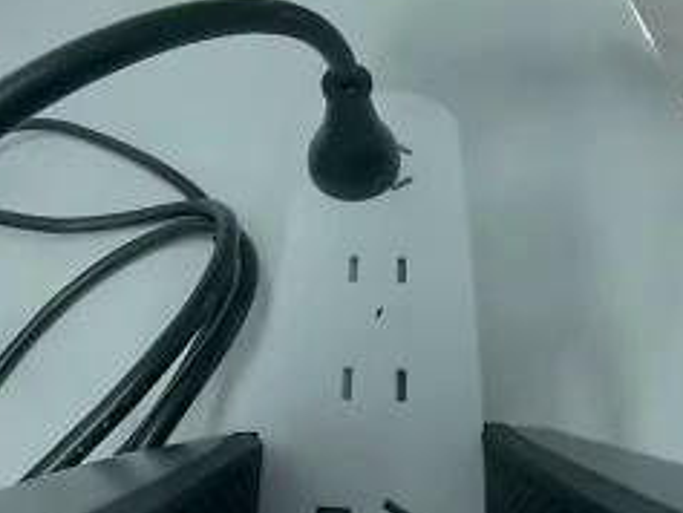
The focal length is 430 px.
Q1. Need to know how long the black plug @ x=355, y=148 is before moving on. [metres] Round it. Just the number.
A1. 0.04

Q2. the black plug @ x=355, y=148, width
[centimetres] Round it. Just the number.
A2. 2

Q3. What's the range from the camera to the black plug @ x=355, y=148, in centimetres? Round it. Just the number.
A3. 13

